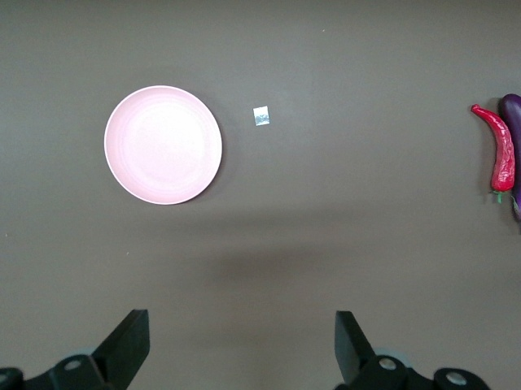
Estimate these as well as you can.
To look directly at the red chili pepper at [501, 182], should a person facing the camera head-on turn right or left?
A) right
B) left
B
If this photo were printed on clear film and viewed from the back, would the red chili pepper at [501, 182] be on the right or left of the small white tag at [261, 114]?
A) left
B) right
A
